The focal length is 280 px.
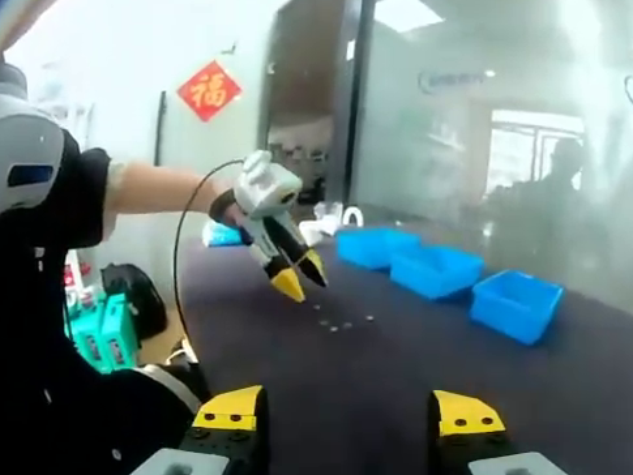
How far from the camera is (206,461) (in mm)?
53

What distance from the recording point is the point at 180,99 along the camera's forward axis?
1489mm

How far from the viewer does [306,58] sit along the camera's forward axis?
53.84 inches

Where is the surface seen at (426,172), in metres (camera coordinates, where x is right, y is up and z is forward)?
(0.336, 0.208, 0.800)

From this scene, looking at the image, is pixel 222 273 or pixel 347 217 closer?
pixel 222 273

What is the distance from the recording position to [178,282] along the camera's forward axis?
45.5 cm

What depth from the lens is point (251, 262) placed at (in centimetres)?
56.1

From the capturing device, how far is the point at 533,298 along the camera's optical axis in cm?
36.3

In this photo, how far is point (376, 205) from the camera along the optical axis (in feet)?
3.294

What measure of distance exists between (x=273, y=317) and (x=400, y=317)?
17.4 centimetres

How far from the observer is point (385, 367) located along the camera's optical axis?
0.840 feet

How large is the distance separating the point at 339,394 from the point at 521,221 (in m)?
0.626

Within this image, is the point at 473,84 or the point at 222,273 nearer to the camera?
the point at 222,273

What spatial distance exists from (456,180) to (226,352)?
2.382 feet

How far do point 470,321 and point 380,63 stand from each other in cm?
97.2

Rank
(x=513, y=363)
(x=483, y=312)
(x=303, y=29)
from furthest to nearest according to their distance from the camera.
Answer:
(x=303, y=29), (x=483, y=312), (x=513, y=363)

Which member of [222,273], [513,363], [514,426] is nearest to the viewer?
[514,426]

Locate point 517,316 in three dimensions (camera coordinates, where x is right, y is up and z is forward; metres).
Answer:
(0.263, -0.101, 0.283)

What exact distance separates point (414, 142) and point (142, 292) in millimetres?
1615

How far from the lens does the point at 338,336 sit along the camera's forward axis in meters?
0.317

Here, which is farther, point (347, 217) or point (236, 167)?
point (236, 167)

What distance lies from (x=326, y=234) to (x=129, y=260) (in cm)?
152.1

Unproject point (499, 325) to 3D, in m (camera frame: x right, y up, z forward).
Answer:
(0.251, -0.120, 0.308)
